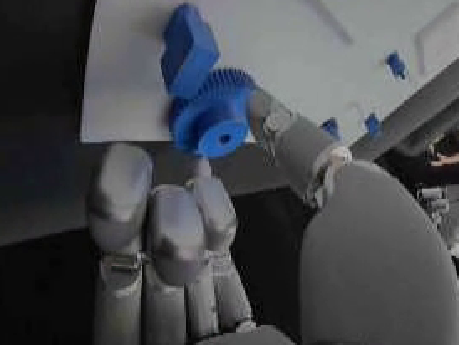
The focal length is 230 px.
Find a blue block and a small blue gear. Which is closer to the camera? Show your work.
Blue block: at (191, 49), depth ≈ 6.7 cm
Small blue gear: at (213, 123), depth ≈ 11.9 cm
Depths: 6.7 < 11.9
Closer: blue block
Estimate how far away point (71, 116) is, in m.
0.103
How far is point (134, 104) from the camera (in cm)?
10.9
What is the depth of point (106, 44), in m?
0.073
